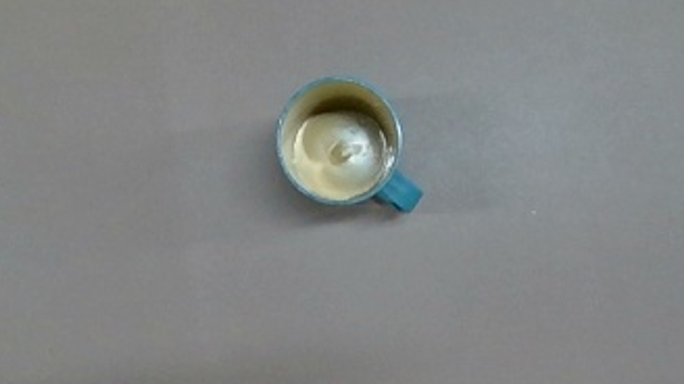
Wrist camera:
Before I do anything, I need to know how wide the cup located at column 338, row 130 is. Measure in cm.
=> Around 9.1cm across.
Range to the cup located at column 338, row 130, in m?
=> It's roughly 0.622m from the lens.
